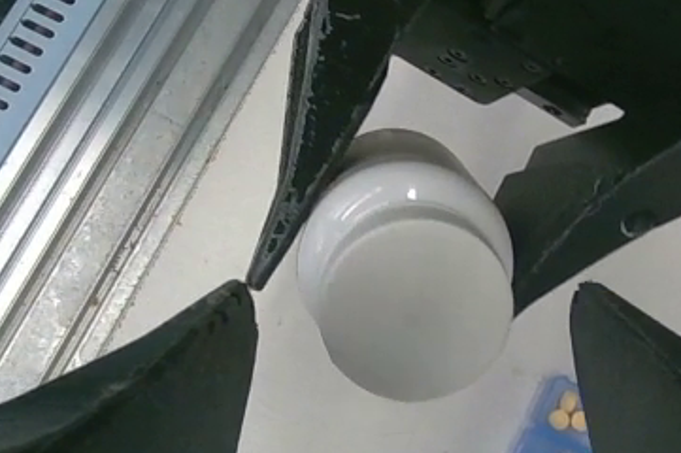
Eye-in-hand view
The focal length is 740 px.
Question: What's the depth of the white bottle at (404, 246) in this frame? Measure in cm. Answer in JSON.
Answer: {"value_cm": 14.1}

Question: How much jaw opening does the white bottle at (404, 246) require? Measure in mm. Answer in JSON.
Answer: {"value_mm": 48}

